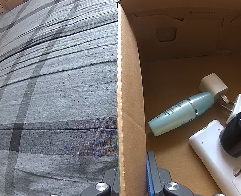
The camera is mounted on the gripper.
The camera is separated from the white remote at pixel column 229, row 169 by 4.8 inches.
The green bottle at pixel column 180, row 114 has a depth from the camera of 6.6 inches.
Between pixel column 166, row 107 and the cardboard box at pixel column 130, row 93, the one that lies farther from the camera is pixel column 166, row 107.
The z-distance from the camera to pixel column 150, row 46 is 8.9 inches.
The distance separating the white remote at pixel column 229, row 169 and the cardboard box at pixel column 130, row 93 is roughly 5.2 inches.
